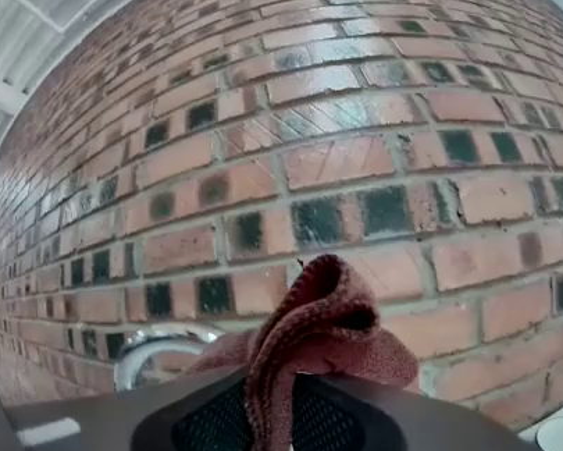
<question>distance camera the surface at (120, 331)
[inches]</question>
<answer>8.8 in</answer>
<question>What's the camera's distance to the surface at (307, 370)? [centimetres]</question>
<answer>8.3 cm</answer>
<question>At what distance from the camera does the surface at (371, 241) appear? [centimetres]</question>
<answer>19.1 cm</answer>
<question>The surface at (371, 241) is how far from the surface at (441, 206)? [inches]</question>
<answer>3.3 in</answer>
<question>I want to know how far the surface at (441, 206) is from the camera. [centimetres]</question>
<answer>18.4 cm</answer>
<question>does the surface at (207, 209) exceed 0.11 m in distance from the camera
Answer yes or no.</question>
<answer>Yes</answer>
